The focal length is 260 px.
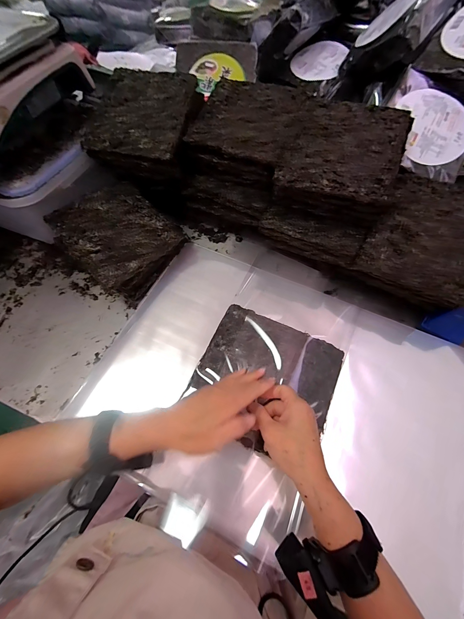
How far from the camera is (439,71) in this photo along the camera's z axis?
1.674 ft

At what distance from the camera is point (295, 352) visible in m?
0.390

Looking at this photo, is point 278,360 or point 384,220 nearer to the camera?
point 278,360

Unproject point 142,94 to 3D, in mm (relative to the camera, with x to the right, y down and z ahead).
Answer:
(-175, -419, 501)

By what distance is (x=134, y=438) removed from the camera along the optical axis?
281 millimetres

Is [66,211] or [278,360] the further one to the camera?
[66,211]

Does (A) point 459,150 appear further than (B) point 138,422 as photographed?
Yes

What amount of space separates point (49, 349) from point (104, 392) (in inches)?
5.28

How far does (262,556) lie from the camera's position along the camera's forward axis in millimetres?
302

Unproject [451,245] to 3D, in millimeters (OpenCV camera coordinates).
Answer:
(360, -105, 422)

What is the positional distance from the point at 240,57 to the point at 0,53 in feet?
1.607

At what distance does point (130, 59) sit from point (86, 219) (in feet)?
2.057

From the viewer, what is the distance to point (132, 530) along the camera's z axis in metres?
0.269

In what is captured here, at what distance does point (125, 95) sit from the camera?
505 mm

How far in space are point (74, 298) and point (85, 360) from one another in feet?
0.453

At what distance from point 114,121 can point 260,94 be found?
0.288 m

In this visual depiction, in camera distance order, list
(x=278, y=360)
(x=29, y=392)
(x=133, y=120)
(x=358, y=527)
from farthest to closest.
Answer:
(x=133, y=120) > (x=29, y=392) > (x=278, y=360) > (x=358, y=527)

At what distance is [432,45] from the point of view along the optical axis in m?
0.535

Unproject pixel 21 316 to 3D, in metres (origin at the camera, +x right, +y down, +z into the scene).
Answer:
(-0.407, 0.014, 0.497)

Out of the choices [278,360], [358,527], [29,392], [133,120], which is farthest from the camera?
[133,120]

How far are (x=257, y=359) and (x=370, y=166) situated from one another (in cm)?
35.3

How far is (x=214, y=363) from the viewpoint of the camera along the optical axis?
391 mm

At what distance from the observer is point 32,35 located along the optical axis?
43.2cm
